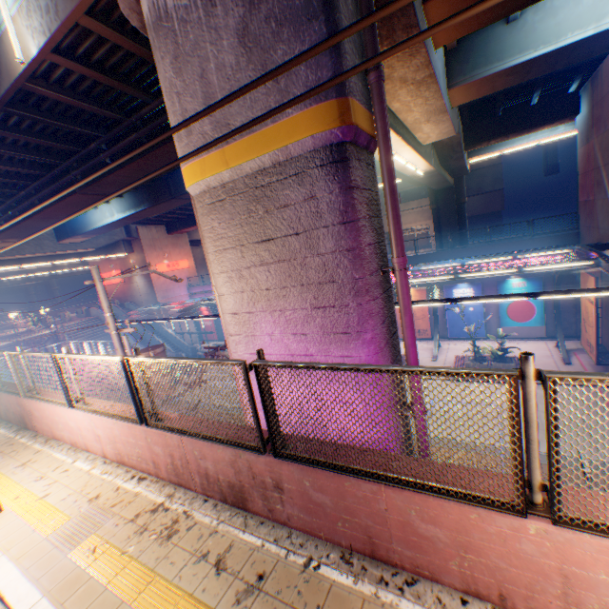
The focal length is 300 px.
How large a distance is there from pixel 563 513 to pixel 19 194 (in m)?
24.9

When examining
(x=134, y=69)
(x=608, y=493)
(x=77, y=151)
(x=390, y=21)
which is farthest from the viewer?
(x=77, y=151)

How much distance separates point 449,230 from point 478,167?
13.7 meters

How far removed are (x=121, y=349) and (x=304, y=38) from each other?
28.8ft

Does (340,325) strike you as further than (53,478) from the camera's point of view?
No

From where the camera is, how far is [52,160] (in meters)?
13.6

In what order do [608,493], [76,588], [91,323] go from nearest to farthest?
[608,493] < [76,588] < [91,323]

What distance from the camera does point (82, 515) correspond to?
470cm

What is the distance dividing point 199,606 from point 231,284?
4.20 m

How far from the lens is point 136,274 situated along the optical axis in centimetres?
969

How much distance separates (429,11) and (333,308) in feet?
23.5

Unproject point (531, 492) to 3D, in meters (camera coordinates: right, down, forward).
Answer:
(1.79, 1.48, 2.40)

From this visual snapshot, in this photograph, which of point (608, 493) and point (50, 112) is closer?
point (608, 493)

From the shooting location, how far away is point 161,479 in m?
5.12

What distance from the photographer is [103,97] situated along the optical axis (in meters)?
10.3

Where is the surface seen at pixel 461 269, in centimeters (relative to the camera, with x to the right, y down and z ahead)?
(1125, -250, 2189)

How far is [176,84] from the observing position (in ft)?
16.1

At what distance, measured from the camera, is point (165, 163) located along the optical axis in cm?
1272

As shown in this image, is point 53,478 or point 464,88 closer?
point 53,478

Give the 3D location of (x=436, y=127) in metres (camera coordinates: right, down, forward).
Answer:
(5.25, -7.03, 12.13)

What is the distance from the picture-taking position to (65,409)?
6.49 meters

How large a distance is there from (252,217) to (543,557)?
499 centimetres

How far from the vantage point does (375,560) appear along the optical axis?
10.5ft
